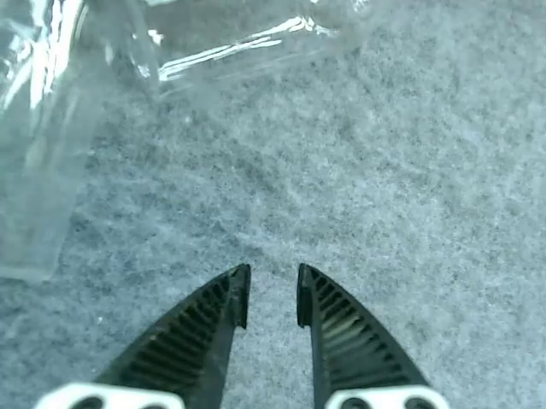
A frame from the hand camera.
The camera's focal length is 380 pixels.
the spot at pixel (274, 311) camera depth: 140 millimetres.
the spot at pixel (132, 292) depth estimate: 128 millimetres.
depth at the spot at pixel (485, 117): 180 millimetres.
